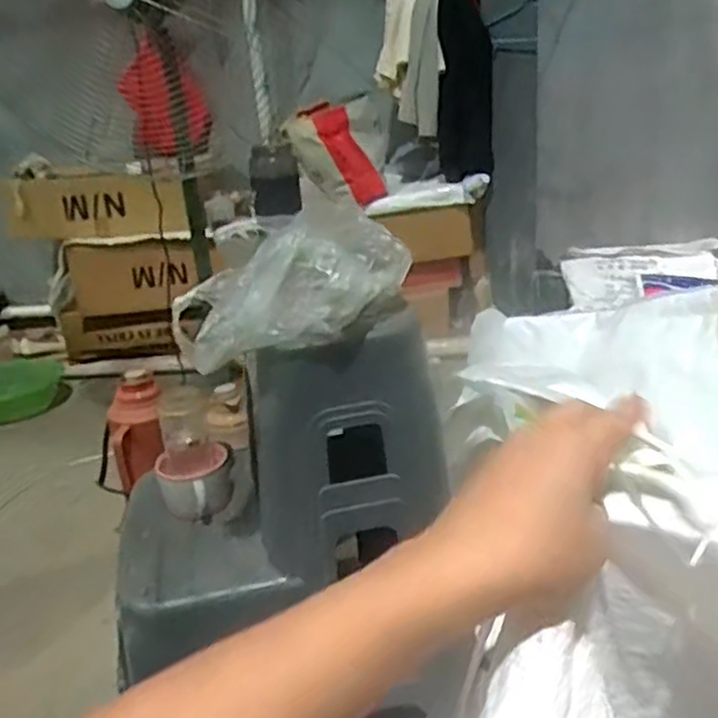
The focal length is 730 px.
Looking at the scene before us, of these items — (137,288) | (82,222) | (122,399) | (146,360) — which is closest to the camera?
(122,399)

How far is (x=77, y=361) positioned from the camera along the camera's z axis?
2357mm

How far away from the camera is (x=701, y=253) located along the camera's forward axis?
7.527ft

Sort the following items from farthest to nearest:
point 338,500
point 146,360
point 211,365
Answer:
point 146,360
point 338,500
point 211,365

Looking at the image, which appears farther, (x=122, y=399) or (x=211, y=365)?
(x=122, y=399)

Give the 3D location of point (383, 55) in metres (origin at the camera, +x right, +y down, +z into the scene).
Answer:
(0.070, -0.855, 2.069)

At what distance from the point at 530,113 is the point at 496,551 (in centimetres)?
203.5

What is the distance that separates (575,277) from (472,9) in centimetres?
85.4

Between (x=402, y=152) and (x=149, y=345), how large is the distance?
40.31 inches

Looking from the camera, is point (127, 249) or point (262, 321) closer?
point (262, 321)

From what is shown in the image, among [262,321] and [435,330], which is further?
[435,330]

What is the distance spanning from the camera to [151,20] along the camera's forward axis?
4.254ft

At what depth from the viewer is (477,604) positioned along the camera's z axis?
0.932 feet

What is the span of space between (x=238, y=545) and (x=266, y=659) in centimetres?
80.5

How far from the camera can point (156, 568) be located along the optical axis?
3.464 feet

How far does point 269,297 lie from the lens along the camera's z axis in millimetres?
833

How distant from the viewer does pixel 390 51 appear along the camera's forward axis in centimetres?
207.5

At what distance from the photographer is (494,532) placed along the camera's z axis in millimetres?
291

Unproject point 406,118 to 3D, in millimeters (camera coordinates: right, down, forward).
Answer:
(138, -692, 2109)

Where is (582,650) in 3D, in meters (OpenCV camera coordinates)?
(0.101, 0.132, 0.331)

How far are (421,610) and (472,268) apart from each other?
2082 mm

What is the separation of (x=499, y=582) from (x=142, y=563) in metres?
0.862

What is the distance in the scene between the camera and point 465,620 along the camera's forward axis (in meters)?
0.287
